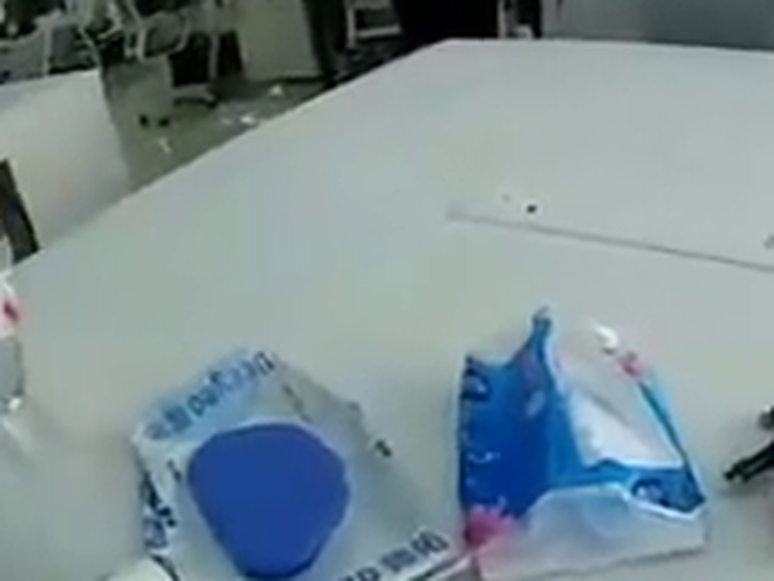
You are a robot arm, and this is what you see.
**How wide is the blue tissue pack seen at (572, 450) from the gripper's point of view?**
About 11.1 centimeters

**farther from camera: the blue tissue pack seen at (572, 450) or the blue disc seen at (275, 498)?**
The blue disc

